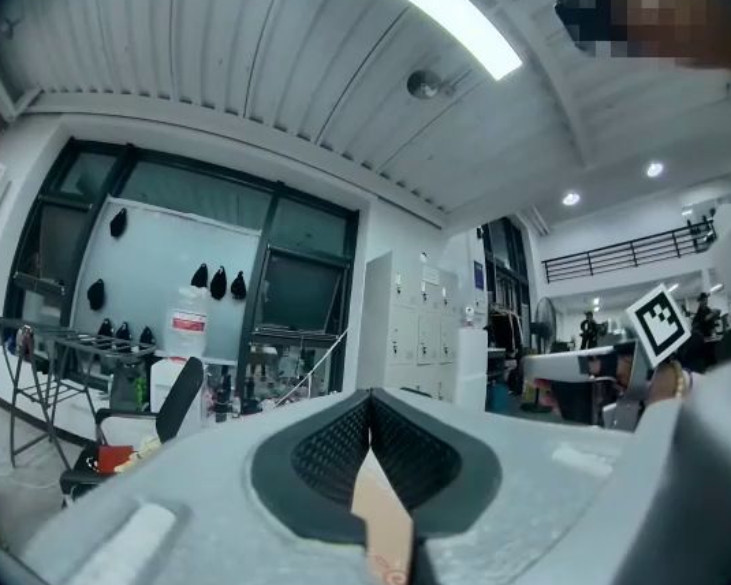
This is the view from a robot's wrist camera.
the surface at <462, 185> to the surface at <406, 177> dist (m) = 0.7
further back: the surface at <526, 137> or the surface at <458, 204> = surface at <458, 204>
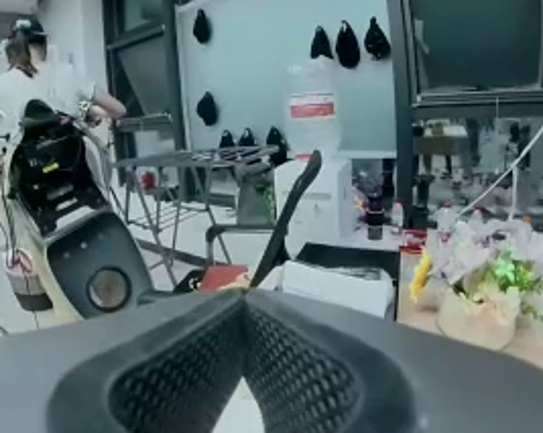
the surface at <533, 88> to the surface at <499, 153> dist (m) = 0.4
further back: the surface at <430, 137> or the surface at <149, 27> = surface at <149, 27>
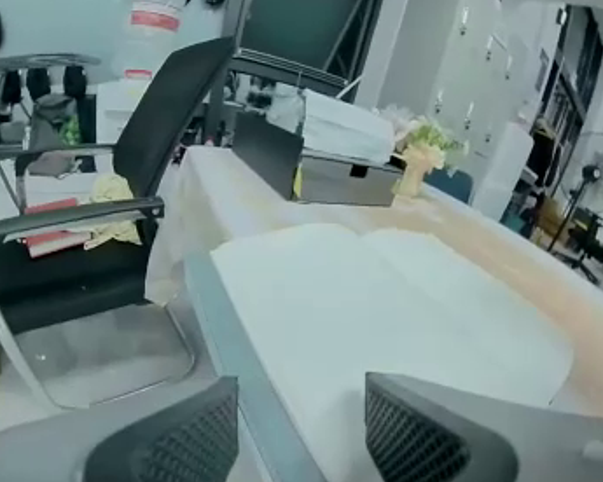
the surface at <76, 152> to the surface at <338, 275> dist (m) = 0.9
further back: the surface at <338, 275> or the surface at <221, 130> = surface at <221, 130>
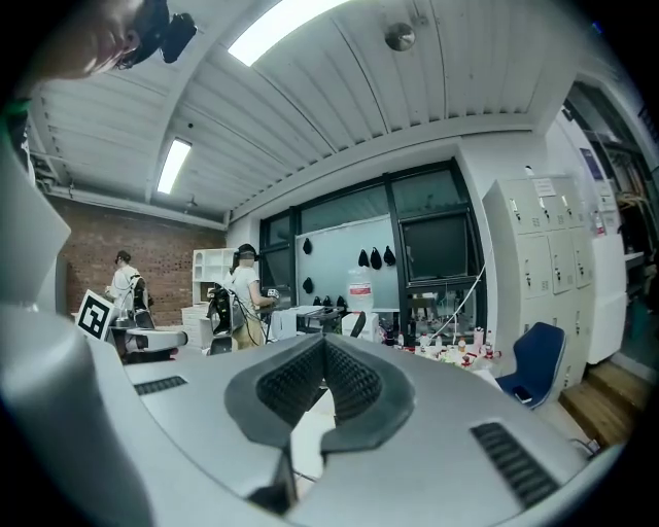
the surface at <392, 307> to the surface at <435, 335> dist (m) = 0.6
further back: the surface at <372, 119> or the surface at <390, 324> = surface at <390, 324>
